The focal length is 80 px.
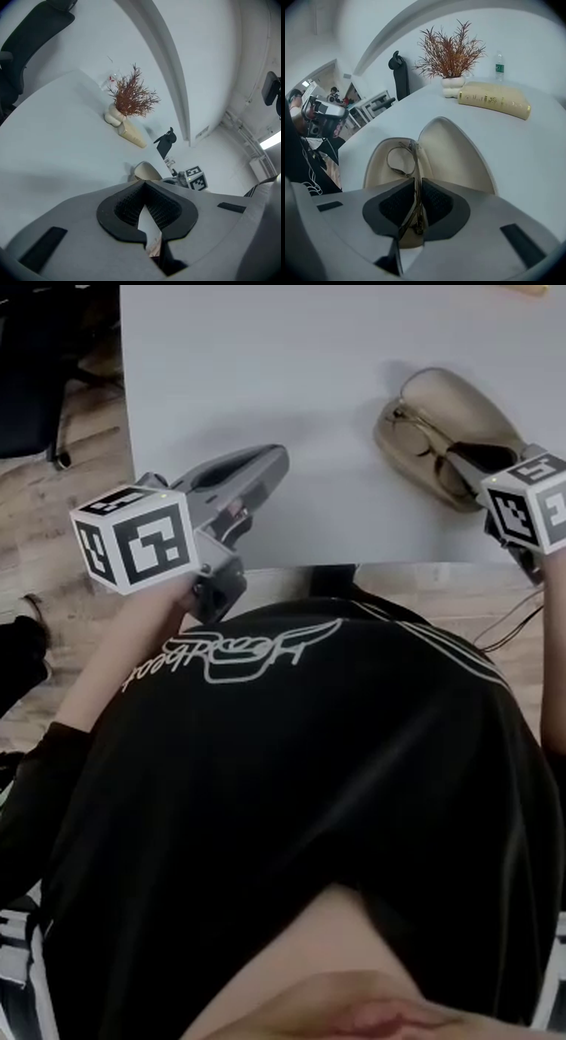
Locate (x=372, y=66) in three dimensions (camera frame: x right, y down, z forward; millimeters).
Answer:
(-922, -1342, 1026)

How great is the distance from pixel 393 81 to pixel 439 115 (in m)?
1.332

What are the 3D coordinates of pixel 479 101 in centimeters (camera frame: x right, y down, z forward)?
(16.4, -11.7, 21.6)

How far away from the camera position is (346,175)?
165mm

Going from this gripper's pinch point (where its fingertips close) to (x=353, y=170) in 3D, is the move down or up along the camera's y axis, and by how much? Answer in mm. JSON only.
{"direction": "down", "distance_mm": 34}

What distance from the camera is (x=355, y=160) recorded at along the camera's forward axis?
0.201 meters

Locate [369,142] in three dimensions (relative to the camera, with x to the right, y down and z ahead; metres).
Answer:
(-0.186, 0.009, 0.244)

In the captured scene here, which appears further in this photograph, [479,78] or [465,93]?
[479,78]

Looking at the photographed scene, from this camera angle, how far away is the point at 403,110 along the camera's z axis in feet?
1.143

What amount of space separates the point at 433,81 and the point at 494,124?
871 mm

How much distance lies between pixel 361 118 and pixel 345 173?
2678mm

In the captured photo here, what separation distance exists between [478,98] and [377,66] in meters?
1.663

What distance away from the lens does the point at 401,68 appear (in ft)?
2.326

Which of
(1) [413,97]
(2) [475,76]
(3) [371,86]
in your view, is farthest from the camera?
(3) [371,86]

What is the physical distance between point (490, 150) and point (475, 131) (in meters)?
0.055

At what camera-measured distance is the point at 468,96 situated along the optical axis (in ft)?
0.753

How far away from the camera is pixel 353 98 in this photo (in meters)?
2.362

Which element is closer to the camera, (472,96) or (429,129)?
(429,129)

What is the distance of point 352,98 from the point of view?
93.11 inches

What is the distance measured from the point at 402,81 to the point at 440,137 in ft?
3.265

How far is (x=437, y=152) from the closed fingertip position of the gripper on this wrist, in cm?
5.8

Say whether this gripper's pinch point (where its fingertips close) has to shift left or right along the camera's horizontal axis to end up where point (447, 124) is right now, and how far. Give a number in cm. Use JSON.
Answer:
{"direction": "right", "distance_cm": 4.8}

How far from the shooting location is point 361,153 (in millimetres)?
217

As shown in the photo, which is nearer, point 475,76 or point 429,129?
point 429,129

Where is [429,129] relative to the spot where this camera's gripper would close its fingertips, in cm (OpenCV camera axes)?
(2.4, -7.2, 4.5)

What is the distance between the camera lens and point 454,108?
258mm

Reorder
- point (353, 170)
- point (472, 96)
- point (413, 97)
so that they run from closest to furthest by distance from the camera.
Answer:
1. point (353, 170)
2. point (472, 96)
3. point (413, 97)
